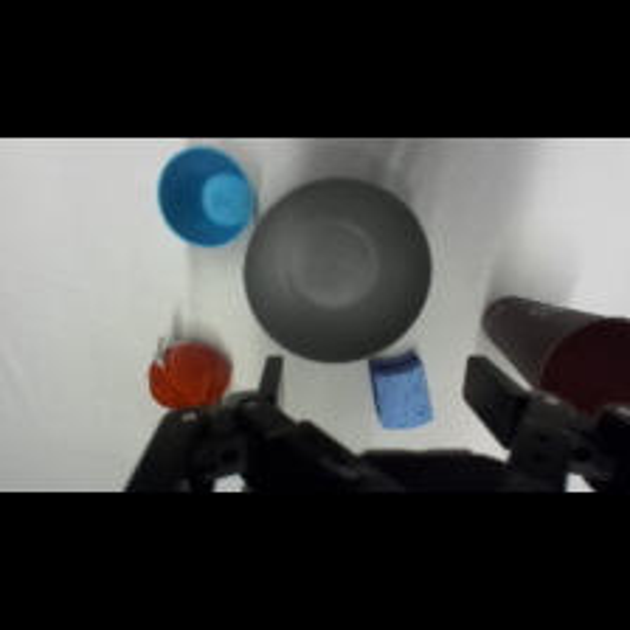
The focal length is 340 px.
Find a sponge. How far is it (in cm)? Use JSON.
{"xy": [400, 389], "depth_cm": 37.8}
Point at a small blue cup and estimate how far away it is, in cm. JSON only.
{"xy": [206, 198], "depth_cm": 36.2}
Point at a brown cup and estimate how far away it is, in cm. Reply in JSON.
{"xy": [563, 352], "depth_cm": 33.6}
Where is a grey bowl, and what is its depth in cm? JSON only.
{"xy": [338, 268], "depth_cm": 37.9}
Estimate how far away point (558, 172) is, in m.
0.350
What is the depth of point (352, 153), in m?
0.348
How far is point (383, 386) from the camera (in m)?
0.379
